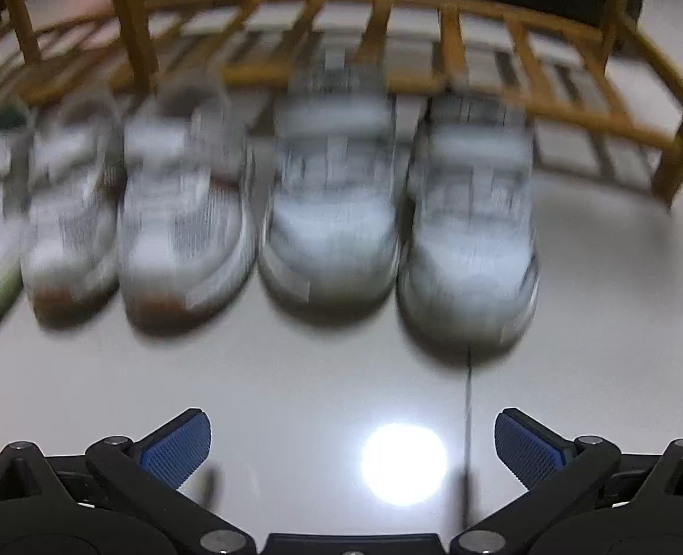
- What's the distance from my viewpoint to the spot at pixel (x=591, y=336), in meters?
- 0.238 meters
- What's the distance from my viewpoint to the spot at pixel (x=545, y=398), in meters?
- 0.216 meters
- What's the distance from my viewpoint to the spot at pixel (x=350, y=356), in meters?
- 0.235 meters
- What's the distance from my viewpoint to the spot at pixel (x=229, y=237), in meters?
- 0.238 meters
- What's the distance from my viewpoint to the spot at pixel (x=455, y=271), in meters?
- 0.207 meters
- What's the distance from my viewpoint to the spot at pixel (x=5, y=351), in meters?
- 0.237 meters
